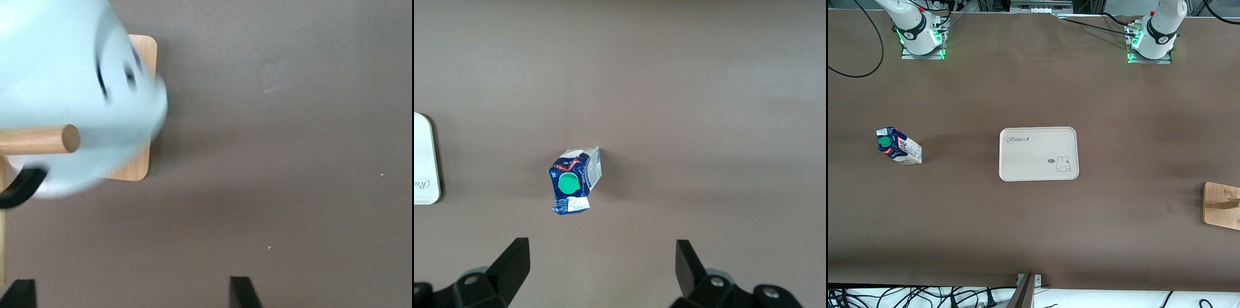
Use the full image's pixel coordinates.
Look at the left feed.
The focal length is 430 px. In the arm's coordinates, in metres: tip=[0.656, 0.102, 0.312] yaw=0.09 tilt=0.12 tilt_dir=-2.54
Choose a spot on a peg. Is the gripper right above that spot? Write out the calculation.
Peg: pixel (21, 141)
Going straight down, the gripper lands at: (180, 149)
Offset right in the image ~ -0.037 m
Offset up in the image ~ 0.062 m
Image right, in the arm's axes = (cos(yaw), sin(yaw)) = (cos(0.09), sin(0.09)) = (0.996, 0.090)
Image up, in the arm's axes = (-sin(yaw), cos(yaw)) = (-0.090, 0.996)
Move = offset right * image right + offset up * image up = -0.037 * (0.996, 0.090) + 0.062 * (-0.090, 0.996) = (-0.042, 0.058) m
New position = tip + move = (0.656, 0.102) + (-0.042, 0.058) = (0.614, 0.160) m
Distance to move = sqrt((-0.042)**2 + 0.058**2) = 0.072 m
Lined up (within 0.02 m)? 0.072 >= 0.02, so no
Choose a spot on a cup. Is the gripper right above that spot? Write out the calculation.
Cup: pixel (42, 75)
Going straight down, the gripper lands at: (180, 149)
Offset right in the image ~ -0.043 m
Offset up in the image ~ 0.084 m
Image right, in the arm's axes = (cos(yaw), sin(yaw)) = (cos(0.09), sin(0.09)) = (0.996, 0.090)
Image up, in the arm's axes = (-sin(yaw), cos(yaw)) = (-0.090, 0.996)
Move = offset right * image right + offset up * image up = -0.043 * (0.996, 0.090) + 0.084 * (-0.090, 0.996) = (-0.050, 0.080) m
New position = tip + move = (0.656, 0.102) + (-0.050, 0.080) = (0.606, 0.182) m
Distance to move = sqrt((-0.050)**2 + 0.080**2) = 0.094 m
Lined up (within 0.02 m)? 0.094 >= 0.02, so no
